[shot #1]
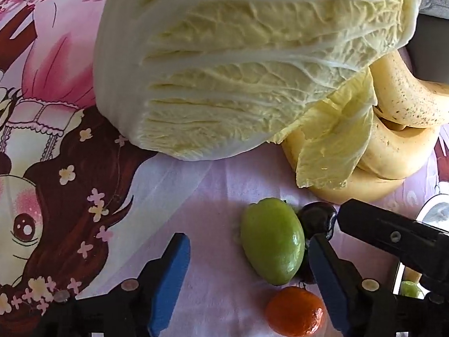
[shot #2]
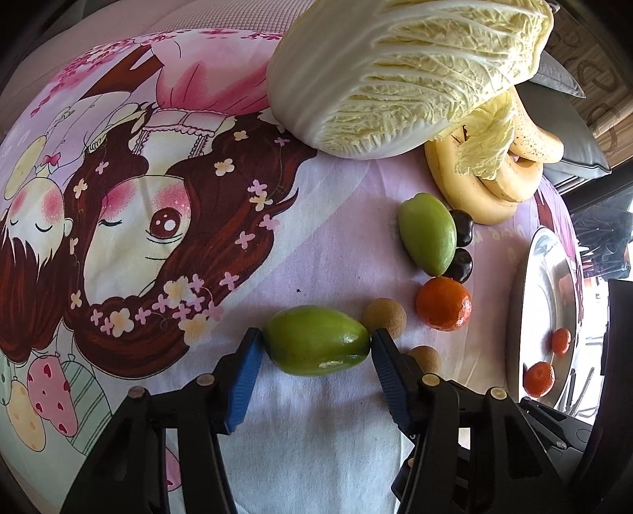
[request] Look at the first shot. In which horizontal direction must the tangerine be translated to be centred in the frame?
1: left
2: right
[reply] 1
